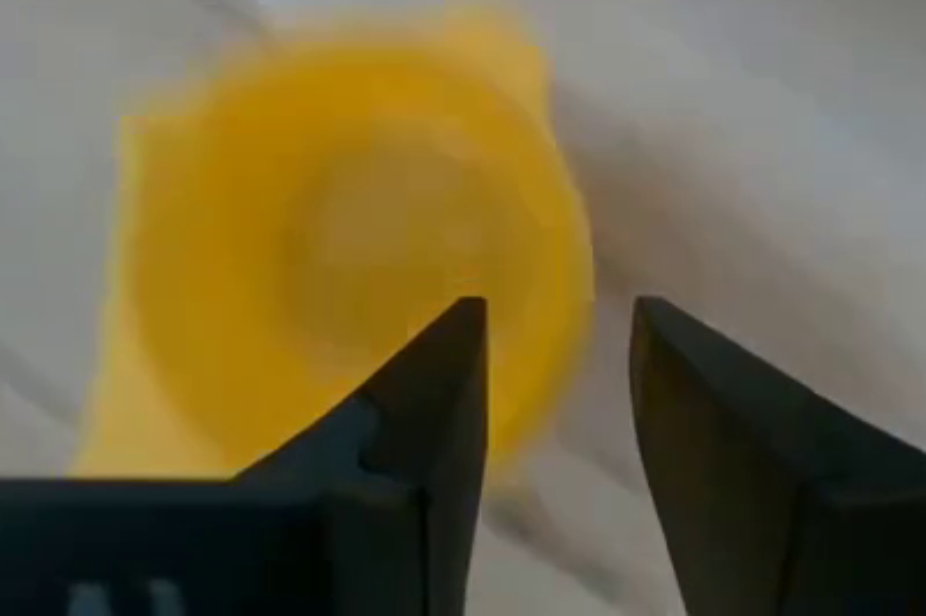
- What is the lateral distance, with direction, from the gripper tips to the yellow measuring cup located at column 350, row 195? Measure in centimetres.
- 3.4cm to the left to line up with the yellow measuring cup located at column 350, row 195.
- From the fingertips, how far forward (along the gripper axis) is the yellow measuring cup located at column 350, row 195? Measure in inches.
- 0.9in forward.
